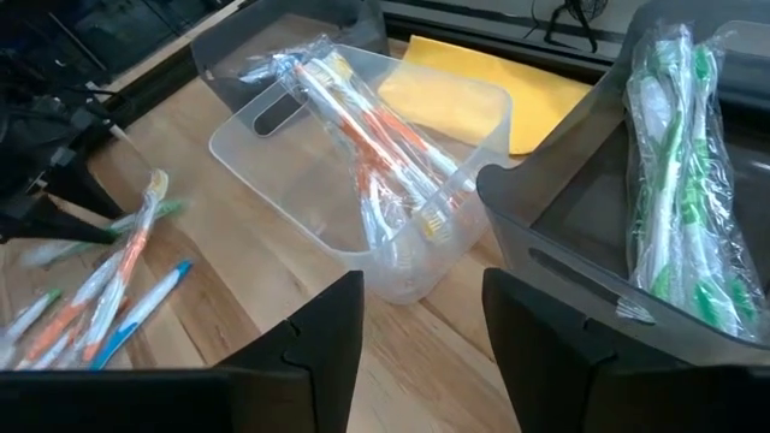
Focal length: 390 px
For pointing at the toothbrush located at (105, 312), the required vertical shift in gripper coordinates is down.
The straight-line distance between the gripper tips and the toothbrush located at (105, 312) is 338 mm.
